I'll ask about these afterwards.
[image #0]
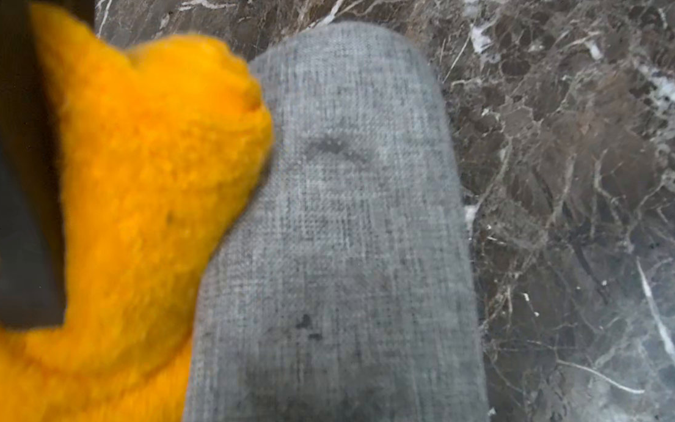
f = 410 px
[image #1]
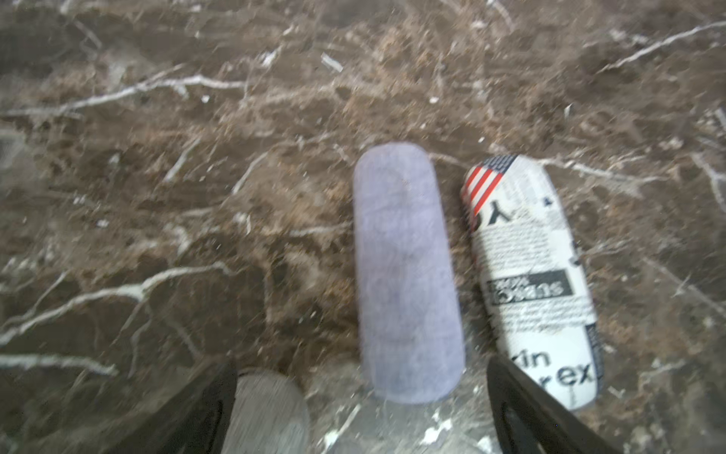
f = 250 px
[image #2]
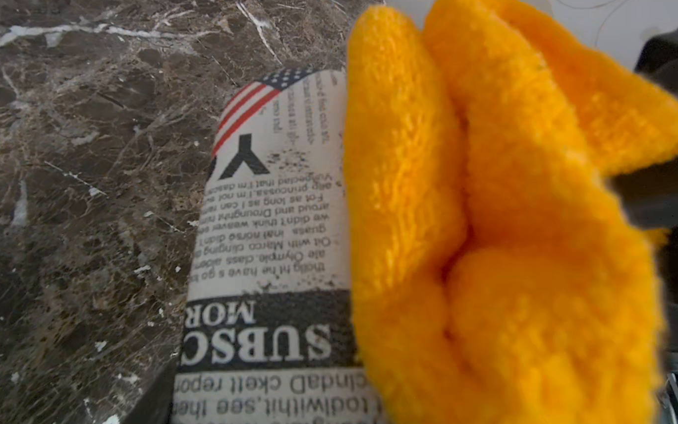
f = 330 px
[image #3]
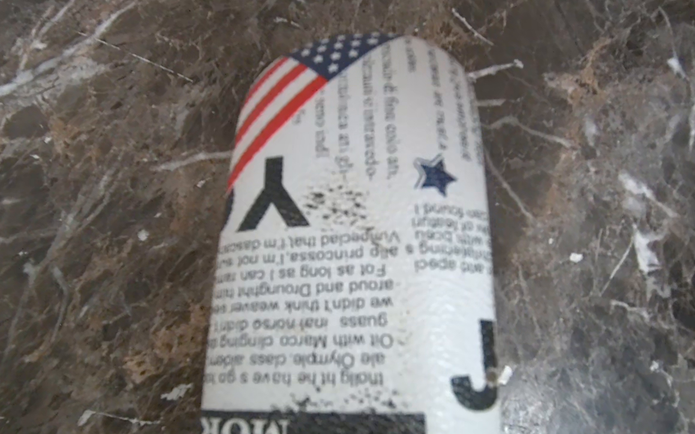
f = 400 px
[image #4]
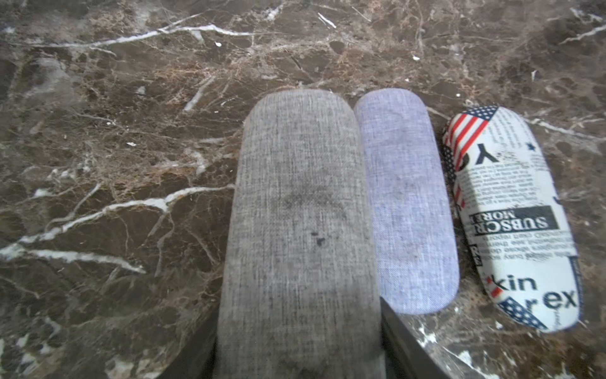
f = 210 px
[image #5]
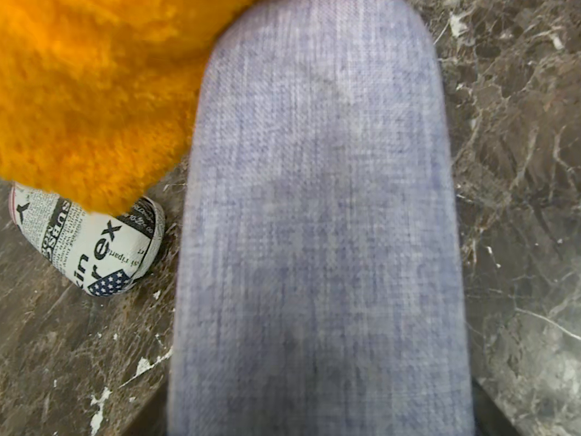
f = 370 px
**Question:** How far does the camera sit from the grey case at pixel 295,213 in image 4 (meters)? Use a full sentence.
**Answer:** From where the picture was taken, the grey case at pixel 295,213 in image 4 is about 0.081 meters away.

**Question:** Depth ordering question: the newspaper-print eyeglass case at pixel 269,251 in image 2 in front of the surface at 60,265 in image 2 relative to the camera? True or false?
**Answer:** true

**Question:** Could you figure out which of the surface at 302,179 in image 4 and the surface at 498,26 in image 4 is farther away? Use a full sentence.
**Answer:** Of the surface at 302,179 in image 4 and the surface at 498,26 in image 4, the one farther from the camera is the surface at 498,26 in image 4.

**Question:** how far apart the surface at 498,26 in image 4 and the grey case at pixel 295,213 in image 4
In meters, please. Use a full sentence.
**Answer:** Measured in 3D, the distance from the surface at 498,26 in image 4 to the grey case at pixel 295,213 in image 4 is 0.349 meters.

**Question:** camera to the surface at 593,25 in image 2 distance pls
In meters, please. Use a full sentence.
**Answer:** The z-distance from the camera to the surface at 593,25 in image 2 is 0.491 meters.

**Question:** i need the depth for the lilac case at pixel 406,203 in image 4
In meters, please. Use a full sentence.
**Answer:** The estimated depth of the lilac case at pixel 406,203 in image 4 from the camera is 0.143 meters.

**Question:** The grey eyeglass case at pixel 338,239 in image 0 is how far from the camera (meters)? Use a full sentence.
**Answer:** The distance from the camera to the grey eyeglass case at pixel 338,239 in image 0 is 0.083 meters.

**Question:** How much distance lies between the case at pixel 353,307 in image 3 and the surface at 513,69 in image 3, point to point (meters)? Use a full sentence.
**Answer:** Measured point to point, the case at pixel 353,307 in image 3 and the surface at 513,69 in image 3 are 0.171 meters apart.

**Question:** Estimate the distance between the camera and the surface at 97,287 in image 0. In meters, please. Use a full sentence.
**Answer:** As far as I can tell, the surface at 97,287 in image 0 is 0.075 meters from the camera.

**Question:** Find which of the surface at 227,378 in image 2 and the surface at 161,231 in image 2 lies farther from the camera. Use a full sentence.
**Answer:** Given the surface at 227,378 in image 2 and the surface at 161,231 in image 2, the farther one from the lens is the surface at 161,231 in image 2.

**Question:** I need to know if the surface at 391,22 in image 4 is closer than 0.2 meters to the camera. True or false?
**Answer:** false

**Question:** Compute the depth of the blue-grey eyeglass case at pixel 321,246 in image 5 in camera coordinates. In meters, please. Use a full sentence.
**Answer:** The distance from the camera to the blue-grey eyeglass case at pixel 321,246 in image 5 is 0.074 meters.

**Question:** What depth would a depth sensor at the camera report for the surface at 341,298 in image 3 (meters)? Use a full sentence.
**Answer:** The camera's distance to the surface at 341,298 in image 3 comes out to 0.074 meters.

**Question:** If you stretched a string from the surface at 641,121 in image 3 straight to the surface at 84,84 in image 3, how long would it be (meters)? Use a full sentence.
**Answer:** The distance separating the surface at 641,121 in image 3 and the surface at 84,84 in image 3 is roughly 0.251 meters.

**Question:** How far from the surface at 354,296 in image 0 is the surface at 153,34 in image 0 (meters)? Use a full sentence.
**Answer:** Measured point to point, the surface at 153,34 in image 0 and the surface at 354,296 in image 0 are 0.377 meters apart.

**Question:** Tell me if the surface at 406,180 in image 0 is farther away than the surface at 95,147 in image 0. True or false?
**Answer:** true

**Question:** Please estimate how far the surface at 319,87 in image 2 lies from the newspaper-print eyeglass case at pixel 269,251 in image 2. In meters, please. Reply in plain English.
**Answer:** Straight-line distance, the surface at 319,87 in image 2 to the newspaper-print eyeglass case at pixel 269,251 in image 2: 0.049 meters.

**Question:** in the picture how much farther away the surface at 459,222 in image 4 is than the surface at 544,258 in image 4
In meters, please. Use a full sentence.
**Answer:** The depth of the surface at 459,222 in image 4 exceeds that of the surface at 544,258 in image 4 by 0.039 meters.

